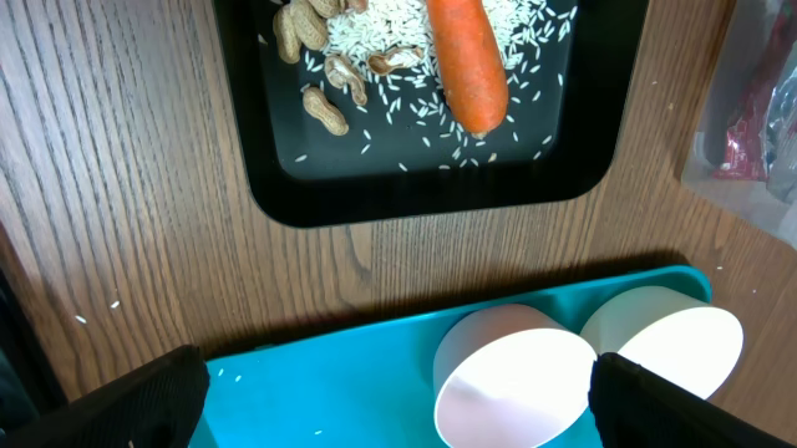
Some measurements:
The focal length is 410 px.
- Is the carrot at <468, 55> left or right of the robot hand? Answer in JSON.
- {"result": "right"}
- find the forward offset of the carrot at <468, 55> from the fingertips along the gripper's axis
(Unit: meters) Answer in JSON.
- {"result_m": 0.132}
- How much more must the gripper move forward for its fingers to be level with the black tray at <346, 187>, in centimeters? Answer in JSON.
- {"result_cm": 14.5}
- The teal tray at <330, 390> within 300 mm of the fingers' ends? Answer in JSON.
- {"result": true}
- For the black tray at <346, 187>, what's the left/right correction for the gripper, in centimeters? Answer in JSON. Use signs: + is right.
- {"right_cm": -3.0}
